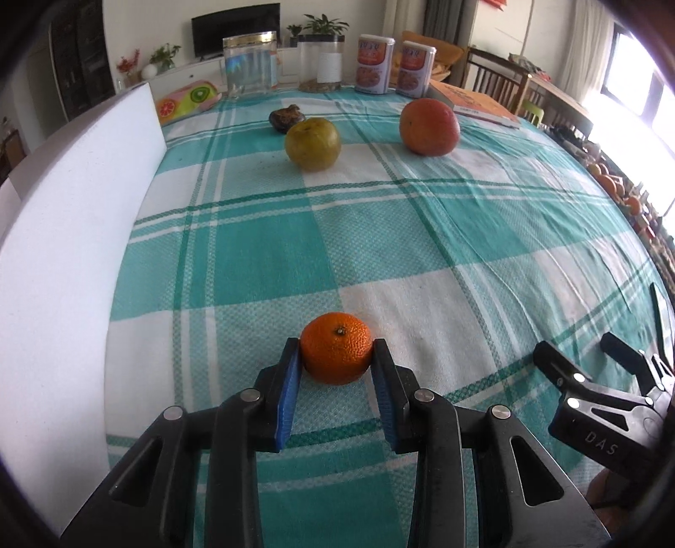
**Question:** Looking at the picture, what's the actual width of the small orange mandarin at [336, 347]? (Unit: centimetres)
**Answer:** I'd estimate 3.1 centimetres.

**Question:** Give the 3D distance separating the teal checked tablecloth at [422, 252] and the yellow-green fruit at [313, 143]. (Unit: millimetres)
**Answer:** I'd say 121 millimetres.

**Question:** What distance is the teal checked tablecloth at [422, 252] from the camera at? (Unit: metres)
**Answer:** 0.173 metres.

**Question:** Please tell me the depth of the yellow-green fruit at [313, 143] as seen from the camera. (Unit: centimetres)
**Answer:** About 19.0 centimetres from the camera.

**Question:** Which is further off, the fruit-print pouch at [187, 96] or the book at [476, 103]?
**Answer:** The book is the farther one.

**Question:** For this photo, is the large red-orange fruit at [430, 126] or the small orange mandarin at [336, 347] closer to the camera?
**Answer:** It looks like the small orange mandarin is nearer.

